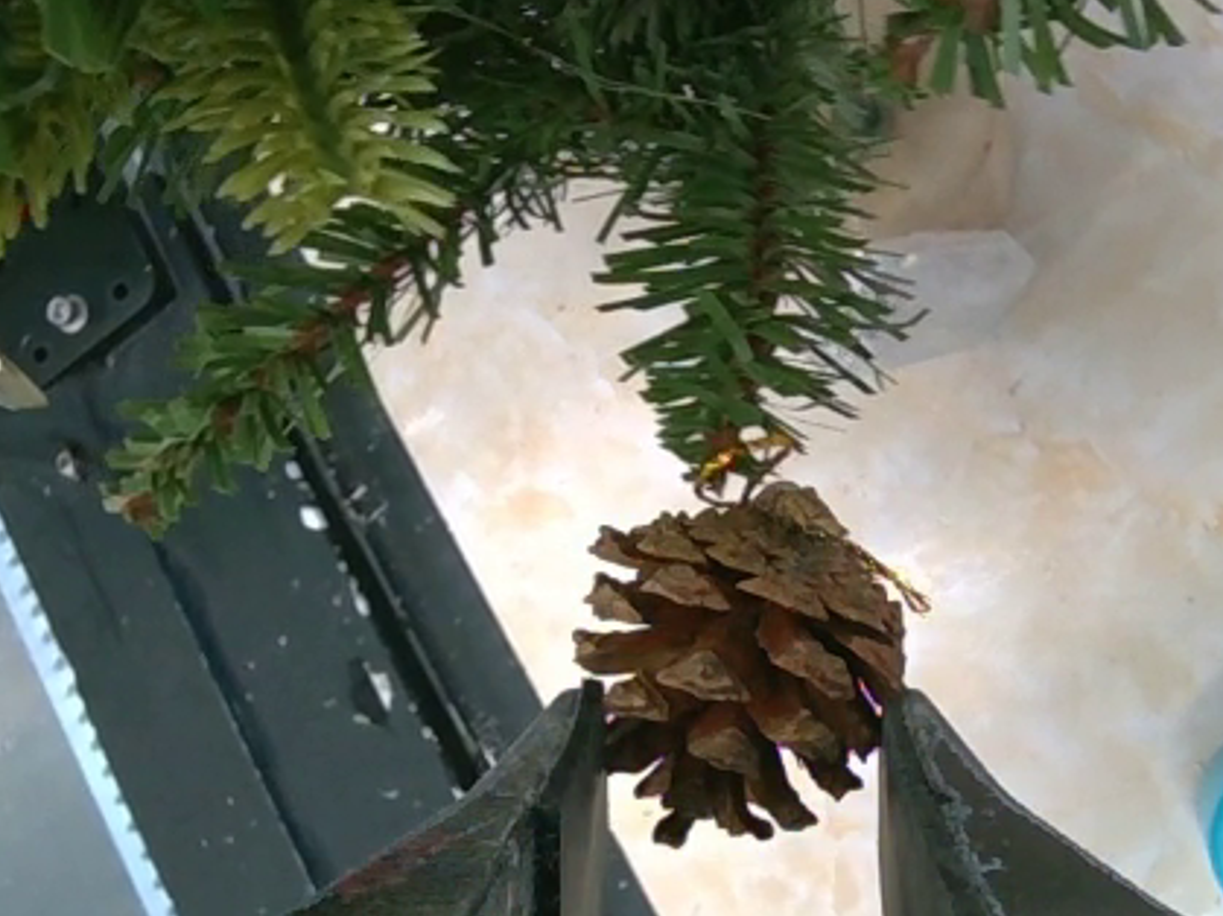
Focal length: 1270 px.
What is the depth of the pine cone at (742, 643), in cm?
13.5
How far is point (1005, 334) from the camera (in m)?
0.37
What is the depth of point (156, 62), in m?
0.10
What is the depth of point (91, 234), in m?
0.45
